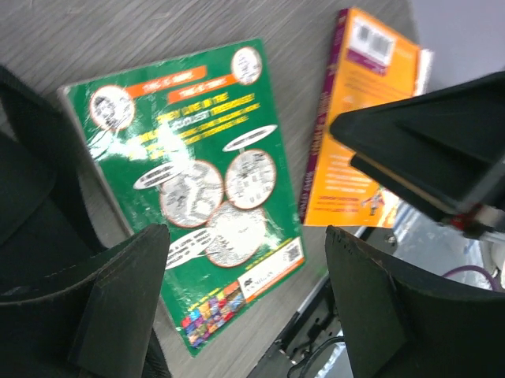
To be in line with the green book seen at x=179, y=133, the fingertips should slide 41 mm left.
Projected onto the approach axis, the distance from the fingertips to the green book seen at x=179, y=133 comes to 65 mm.
